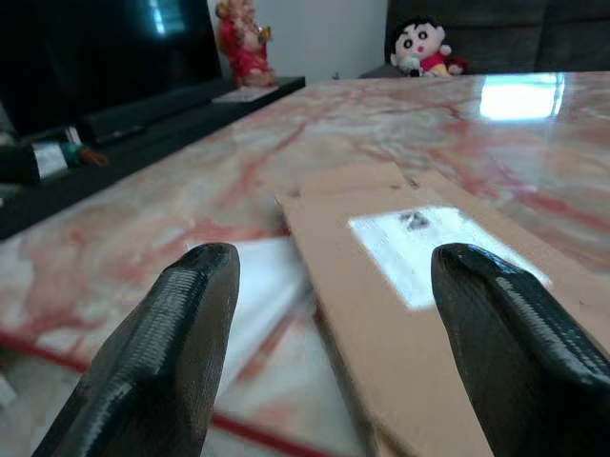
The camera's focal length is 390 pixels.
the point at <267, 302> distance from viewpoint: 246 mm
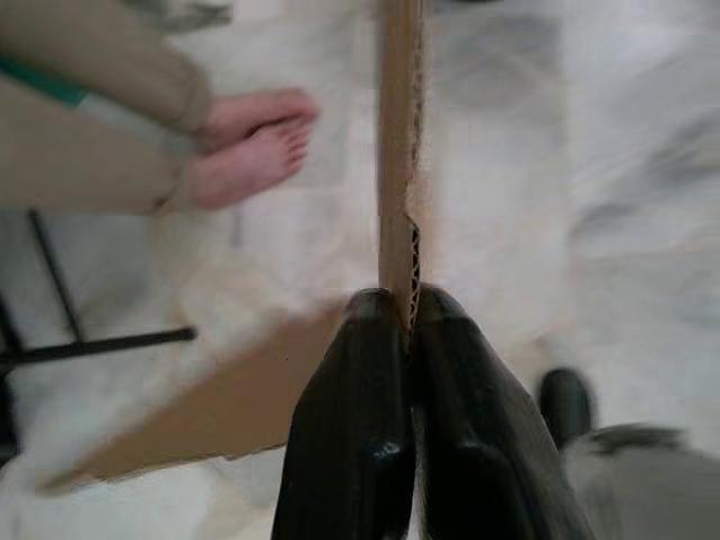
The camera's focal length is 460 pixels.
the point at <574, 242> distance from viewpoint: 641 mm
